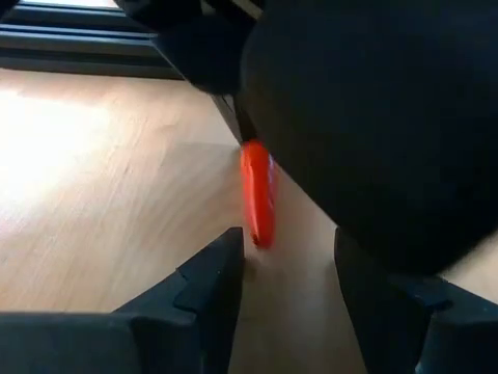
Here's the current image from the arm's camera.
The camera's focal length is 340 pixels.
The maximum extent of the slim orange-red carrot is roughly 4 centimeters.
The slim orange-red carrot is at a depth of 13 centimeters.
